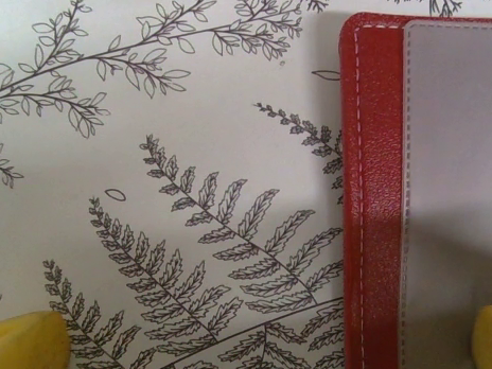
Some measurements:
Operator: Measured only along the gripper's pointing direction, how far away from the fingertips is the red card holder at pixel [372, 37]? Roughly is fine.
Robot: 3 centimeters.
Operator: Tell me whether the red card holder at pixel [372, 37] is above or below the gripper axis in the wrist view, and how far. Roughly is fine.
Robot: 6 centimeters up.
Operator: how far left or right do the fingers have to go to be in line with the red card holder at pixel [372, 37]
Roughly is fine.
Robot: 2 centimeters to the right.
